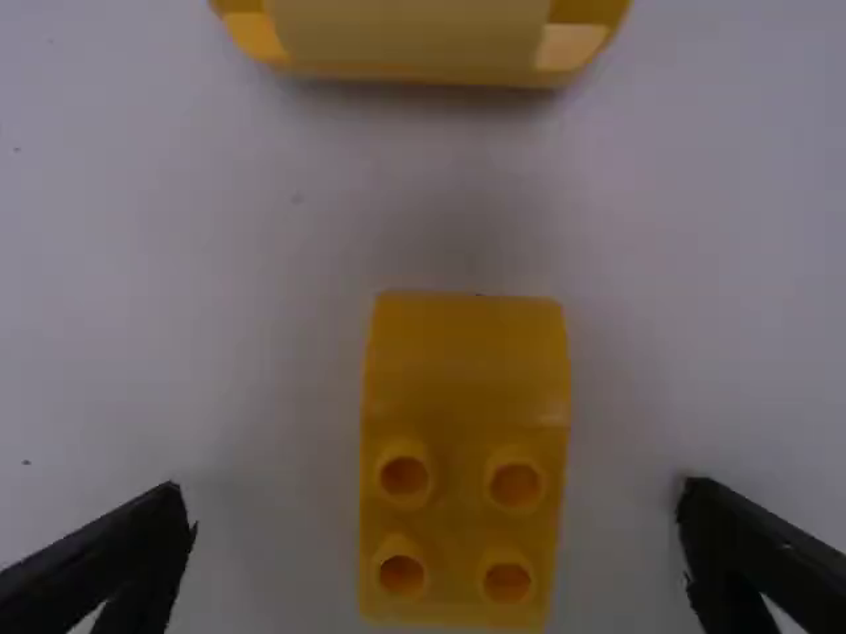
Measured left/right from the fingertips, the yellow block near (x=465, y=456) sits 4mm to the right.
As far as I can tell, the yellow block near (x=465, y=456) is 75mm from the camera.
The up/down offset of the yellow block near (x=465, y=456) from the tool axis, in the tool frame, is 22mm up.
